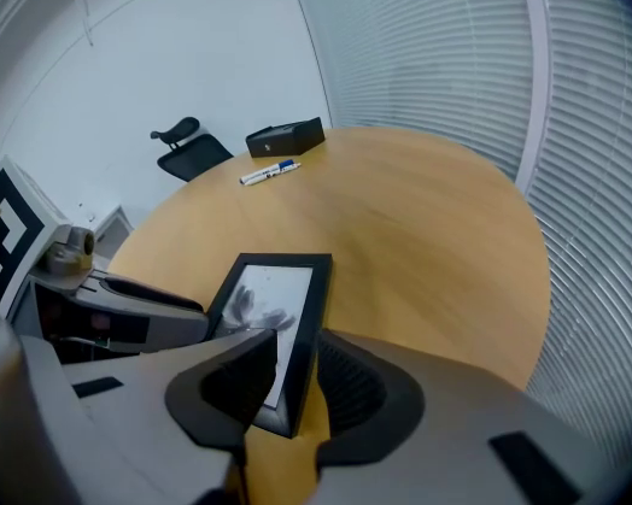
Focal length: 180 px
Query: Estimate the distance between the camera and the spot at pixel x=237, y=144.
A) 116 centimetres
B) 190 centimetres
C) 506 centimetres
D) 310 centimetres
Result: A)
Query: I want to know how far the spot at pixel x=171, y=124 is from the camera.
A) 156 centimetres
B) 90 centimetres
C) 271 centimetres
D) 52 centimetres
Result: B)
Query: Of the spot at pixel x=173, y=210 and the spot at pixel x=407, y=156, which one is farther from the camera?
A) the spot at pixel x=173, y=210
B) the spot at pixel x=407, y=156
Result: A)
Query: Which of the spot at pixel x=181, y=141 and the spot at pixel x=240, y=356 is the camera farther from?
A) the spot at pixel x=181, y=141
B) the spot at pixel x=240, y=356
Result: A)
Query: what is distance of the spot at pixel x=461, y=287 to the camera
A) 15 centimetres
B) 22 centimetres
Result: A)
